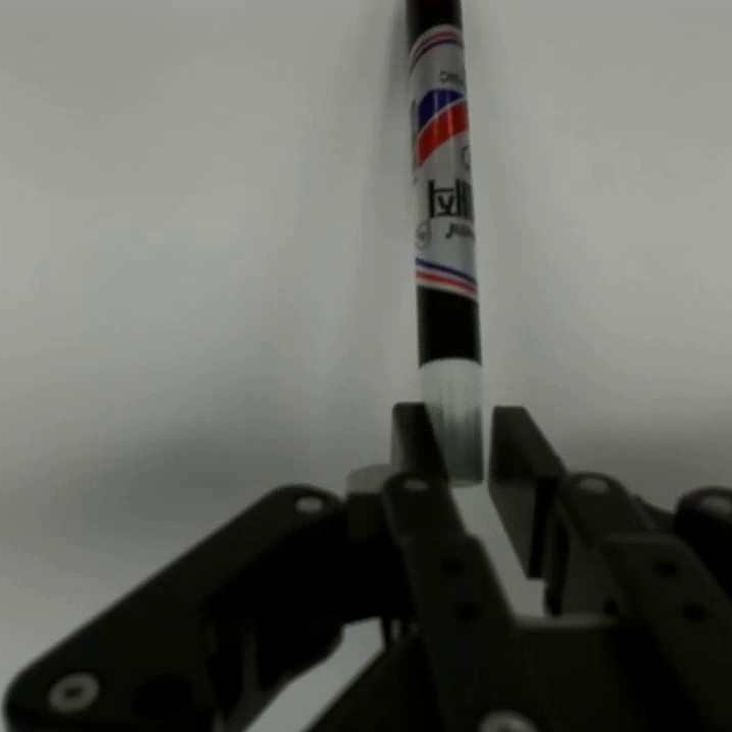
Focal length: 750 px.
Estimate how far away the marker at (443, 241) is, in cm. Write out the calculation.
True span ≈ 1.4 cm
Endpoints: (415, 243), (474, 240)
Span in pixels = √((474 - 415)² + (243 - 240)²) = 59 px
Depth = focal length · true span / span in pixels = 750 · 1.4 / 59 = 17.8 cm
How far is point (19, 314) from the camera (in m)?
0.227
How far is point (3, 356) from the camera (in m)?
0.228
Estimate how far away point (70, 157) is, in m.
0.222
